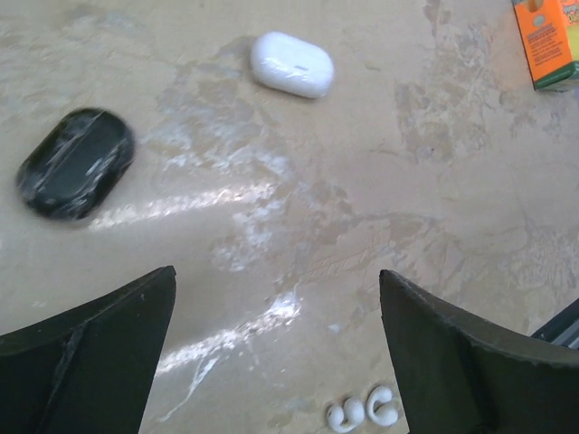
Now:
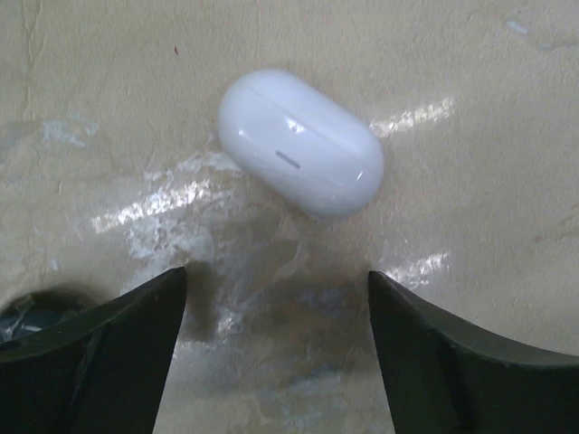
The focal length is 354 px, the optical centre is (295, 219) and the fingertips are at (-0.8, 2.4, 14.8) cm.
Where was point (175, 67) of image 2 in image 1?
[201, 13]
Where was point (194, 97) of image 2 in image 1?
[211, 32]
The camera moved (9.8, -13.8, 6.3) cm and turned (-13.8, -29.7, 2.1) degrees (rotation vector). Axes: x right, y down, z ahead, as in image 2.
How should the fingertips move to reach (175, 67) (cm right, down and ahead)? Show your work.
In image 1: (201, 13)
Lens distortion: small
With the camera's turn undone = (201, 13) rotated by (13.8, 29.7, -2.1) degrees = (379, -120)
Shift in x = 379 − 175 = 204 px
Pixels from centre = 379 − 295 = 84 px
Depth = (focal length × move right − pixels from centre × move ahead) / shift = (354 × 9.8 − 84 × 6.3) / 204 = (3469.2 − 529.2) / 204 = 2940 / 204 = 14.4 cm
Right of the camera = (x − centre x) × depth / focal length = (175 − 295) × 14.4 / 354 = -4.9 cm
Down from the camera = (y − centre y) × depth / focal length = (67 − 219) × 14.4 / 354 = -6.2 cm
From the fingertips = (right, down, depth) − fingertips = (-4.9, -6.2, 14.4) − (-0.8, 2.4, 14.8) = (-4.1, -8.6, -0.4) cm
Would closing now pinch that exact spot? no
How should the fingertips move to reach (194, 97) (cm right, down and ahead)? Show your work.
In image 1: (211, 32)
Lens distortion: small
With the camera's turn undone = (211, 32) rotated by (13.8, 29.7, -2.1) degrees = (391, -99)
Shift in x = 391 − 194 = 197 px
Pixels from centre = 391 − 295 = 96 px
Depth = (focal length × move right − pixels from centre × move ahead) / shift = (354 × 9.8 − 96 × 6.3) / 197 = (3469.2 − 604.8) / 197 = 2864.4 / 197 = 14.5 cm
Right of the camera = (x − centre x) × depth / focal length = (194 − 295) × 14.5 / 354 = -4.1 cm
Down from the camera = (y − centre y) × depth / focal length = (97 − 219) × 14.5 / 354 = -5.0 cm
From the fingertips = (right, down, depth) − fingertips = (-4.1, -5.0, 14.5) − (-0.8, 2.4, 14.8) = (-3.3, -7.4, -0.3) cm
Would closing now pinch that exact spot? no
